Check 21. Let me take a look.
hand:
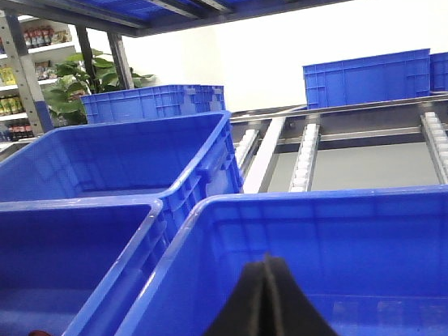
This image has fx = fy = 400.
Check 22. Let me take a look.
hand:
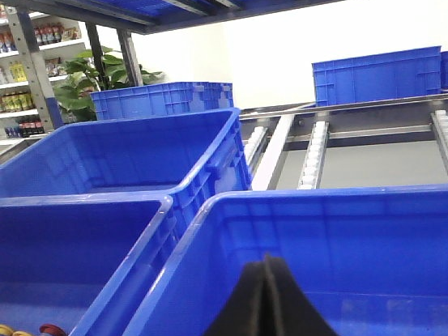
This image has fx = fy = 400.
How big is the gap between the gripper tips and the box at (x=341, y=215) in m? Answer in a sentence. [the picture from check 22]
The gap is 0.365 metres.
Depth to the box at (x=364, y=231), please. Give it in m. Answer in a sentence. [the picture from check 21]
The camera is 0.471 metres from the box at (x=364, y=231).
